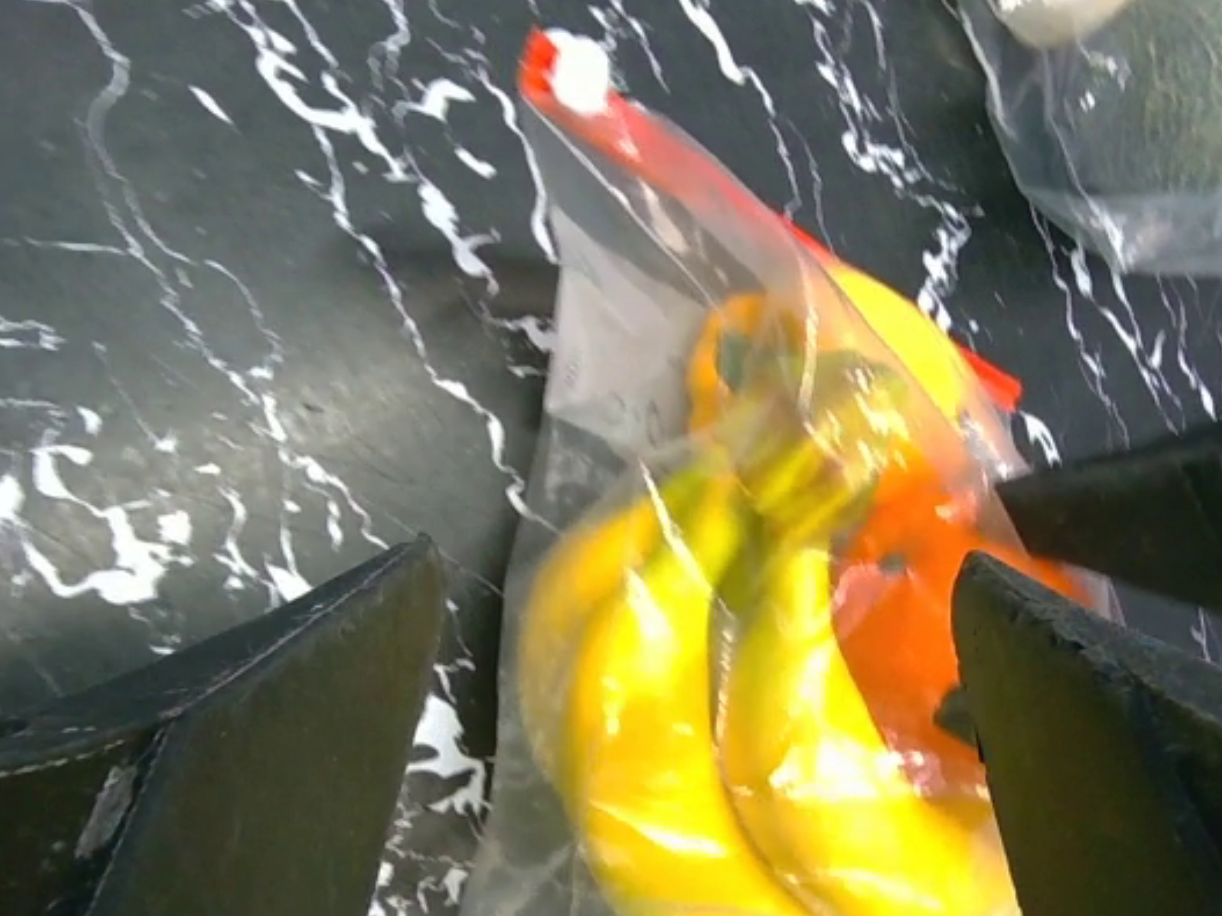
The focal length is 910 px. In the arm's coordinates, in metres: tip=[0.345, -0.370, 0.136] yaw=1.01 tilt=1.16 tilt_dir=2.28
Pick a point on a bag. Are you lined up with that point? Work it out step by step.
Bag: at (1220, 96)
Spot straight below the gripper: (525, 586)
Offset right in the picture ~ 0.246 m
Offset up in the picture ~ 0.188 m
Picture right, in the arm's axes = (cos(yaw), sin(yaw)) = (cos(1.01), sin(1.01)) = (0.532, 0.847)
Picture up, in the arm's axes = (-sin(yaw), cos(yaw)) = (-0.847, 0.532)
Move = offset right * picture right + offset up * picture up = 0.246 * (0.532, 0.847) + 0.188 * (-0.847, 0.532) = (-0.028, 0.308) m
New position = tip + move = (0.345, -0.370) + (-0.028, 0.308) = (0.317, -0.062) m
Length of the move = sqrt((-0.028)**2 + 0.308**2) = 0.309 m
Lined up (within 0.02 m)? 0.309 >= 0.02, so no
